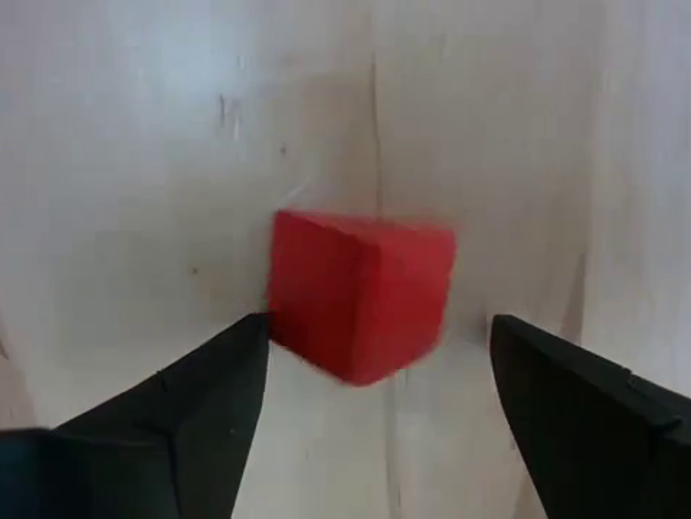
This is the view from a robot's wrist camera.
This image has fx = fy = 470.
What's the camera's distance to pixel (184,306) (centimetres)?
11.0 cm

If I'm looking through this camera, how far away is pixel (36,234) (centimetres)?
10.3 cm

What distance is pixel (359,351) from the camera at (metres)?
0.095 m

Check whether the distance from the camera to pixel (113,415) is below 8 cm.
yes

